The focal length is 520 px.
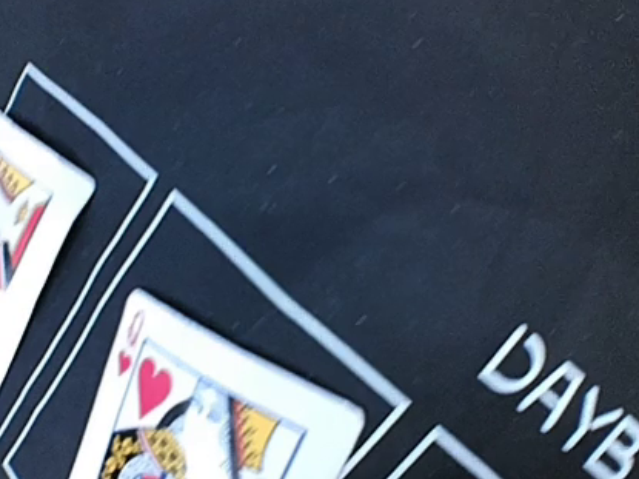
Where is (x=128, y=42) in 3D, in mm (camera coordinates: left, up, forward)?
(51, 55, 131)

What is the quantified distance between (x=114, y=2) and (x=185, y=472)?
128mm

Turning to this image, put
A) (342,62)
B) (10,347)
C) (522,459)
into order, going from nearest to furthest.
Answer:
1. (522,459)
2. (342,62)
3. (10,347)

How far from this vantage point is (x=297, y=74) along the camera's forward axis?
0.110m

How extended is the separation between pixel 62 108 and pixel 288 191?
0.260ft

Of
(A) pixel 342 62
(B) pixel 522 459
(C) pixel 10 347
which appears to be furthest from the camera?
(C) pixel 10 347

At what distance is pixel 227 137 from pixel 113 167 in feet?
0.113

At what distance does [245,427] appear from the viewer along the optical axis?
3.92 inches

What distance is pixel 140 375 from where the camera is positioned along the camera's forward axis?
0.111 m

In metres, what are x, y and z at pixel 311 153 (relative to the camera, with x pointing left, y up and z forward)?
(0.002, 0.018, 0.106)

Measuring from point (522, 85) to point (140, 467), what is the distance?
11.4cm

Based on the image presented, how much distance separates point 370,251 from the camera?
3.88 inches

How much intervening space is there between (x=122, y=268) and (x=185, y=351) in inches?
1.09

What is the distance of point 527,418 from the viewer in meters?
0.084

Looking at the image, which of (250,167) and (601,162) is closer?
(601,162)

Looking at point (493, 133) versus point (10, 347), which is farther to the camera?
point (10, 347)

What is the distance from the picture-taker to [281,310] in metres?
0.103

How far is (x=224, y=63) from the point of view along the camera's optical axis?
0.386 feet

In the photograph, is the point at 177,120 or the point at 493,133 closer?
the point at 493,133

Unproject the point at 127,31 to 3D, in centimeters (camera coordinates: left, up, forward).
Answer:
(5.2, 5.9, 13.2)

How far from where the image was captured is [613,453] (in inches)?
3.05

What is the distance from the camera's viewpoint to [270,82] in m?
0.112
